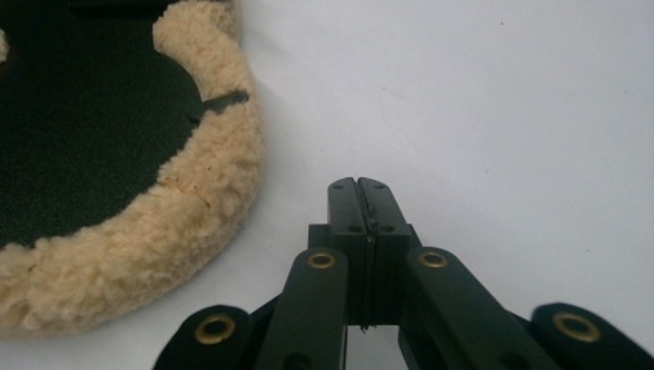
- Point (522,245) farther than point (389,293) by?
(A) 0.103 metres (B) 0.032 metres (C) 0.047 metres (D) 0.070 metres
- C
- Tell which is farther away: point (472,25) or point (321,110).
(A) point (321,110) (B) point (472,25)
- B
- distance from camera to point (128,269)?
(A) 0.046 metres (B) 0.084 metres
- B
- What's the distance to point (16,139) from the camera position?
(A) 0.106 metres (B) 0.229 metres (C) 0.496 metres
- A
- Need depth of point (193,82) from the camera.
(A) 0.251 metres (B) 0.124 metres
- B
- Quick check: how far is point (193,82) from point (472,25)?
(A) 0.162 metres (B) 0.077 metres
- A
